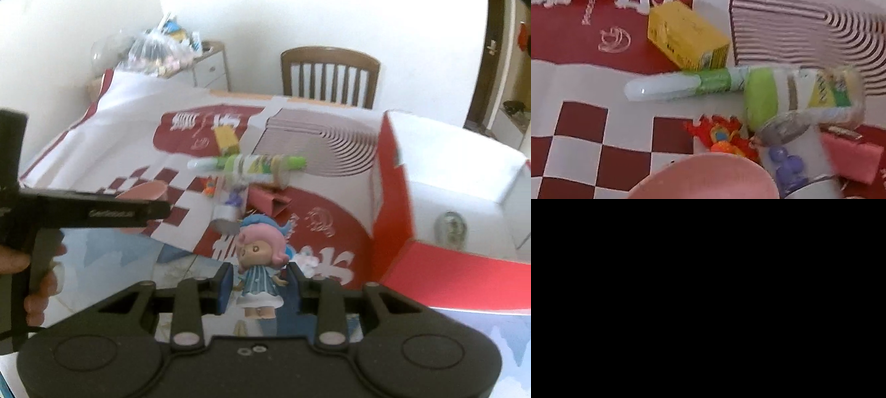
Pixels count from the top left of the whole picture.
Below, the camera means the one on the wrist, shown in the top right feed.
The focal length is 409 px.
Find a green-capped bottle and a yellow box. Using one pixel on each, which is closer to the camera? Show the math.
Green-capped bottle: at (807, 93), depth ≈ 26.0 cm
Yellow box: at (687, 34), depth ≈ 30.9 cm
Comparison: 26.0 < 30.9
Answer: green-capped bottle
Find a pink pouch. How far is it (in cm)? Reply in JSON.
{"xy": [853, 155], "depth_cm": 24.9}
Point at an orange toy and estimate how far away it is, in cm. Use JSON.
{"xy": [720, 134], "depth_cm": 26.3}
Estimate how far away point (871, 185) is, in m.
0.260
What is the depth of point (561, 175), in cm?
23.3
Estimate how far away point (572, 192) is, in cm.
22.7
